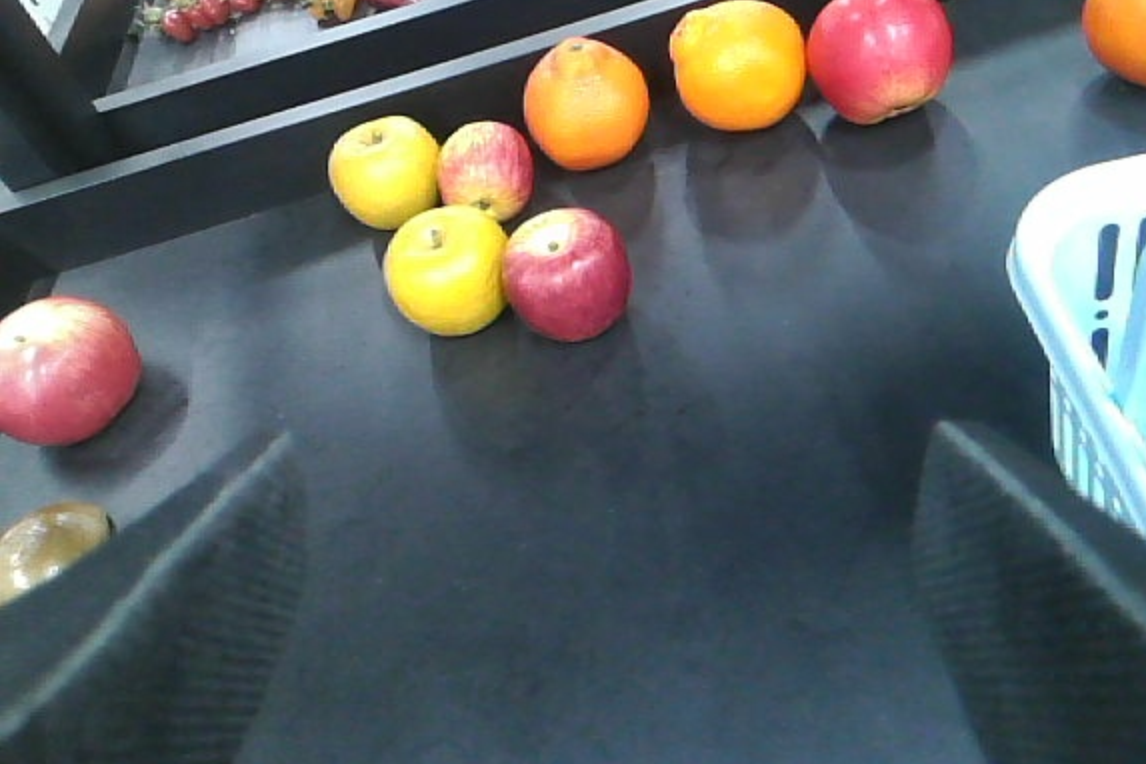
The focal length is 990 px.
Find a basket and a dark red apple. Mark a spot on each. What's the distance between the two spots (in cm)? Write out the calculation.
Basket: at (1143, 259), depth ≈ 43.1 cm
Dark red apple: at (569, 277), depth ≈ 57.0 cm
Gap in the image plane ≈ 25.5 cm
Depth gap = 57.0 − 43.1 = 13.9 cm
Total distance = √(gap in the image plane² + depth gap²) = √(25.5² + 13.9²) = 29.0 cm
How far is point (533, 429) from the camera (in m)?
0.570
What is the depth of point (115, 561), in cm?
10.4
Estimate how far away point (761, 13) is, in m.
0.683
